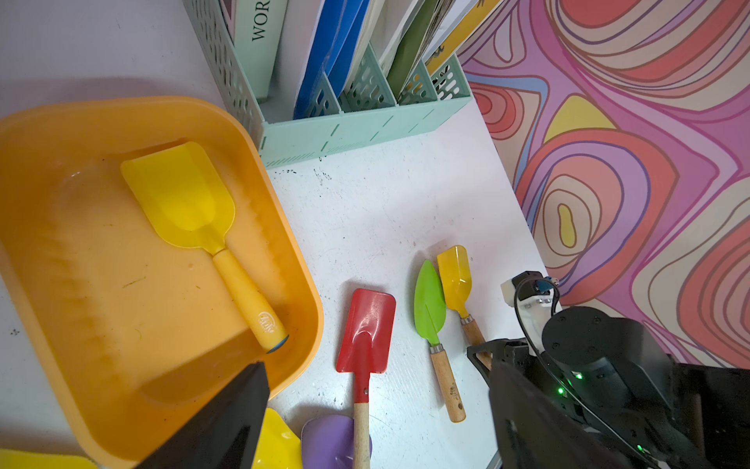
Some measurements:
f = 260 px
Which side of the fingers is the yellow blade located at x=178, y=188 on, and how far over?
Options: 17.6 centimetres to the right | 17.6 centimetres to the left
17.6 centimetres to the left

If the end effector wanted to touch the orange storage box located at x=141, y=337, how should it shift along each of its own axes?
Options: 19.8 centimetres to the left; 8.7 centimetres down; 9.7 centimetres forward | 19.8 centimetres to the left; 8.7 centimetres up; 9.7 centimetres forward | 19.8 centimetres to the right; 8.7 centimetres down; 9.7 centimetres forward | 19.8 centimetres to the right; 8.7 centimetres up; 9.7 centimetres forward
19.8 centimetres to the left; 8.7 centimetres down; 9.7 centimetres forward

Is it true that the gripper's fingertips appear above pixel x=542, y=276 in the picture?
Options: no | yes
no

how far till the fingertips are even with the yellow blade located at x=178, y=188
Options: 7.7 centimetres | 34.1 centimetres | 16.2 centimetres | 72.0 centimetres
16.2 centimetres

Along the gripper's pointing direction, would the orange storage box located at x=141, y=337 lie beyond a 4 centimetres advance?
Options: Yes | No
Yes

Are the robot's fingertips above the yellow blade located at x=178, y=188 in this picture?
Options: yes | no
no

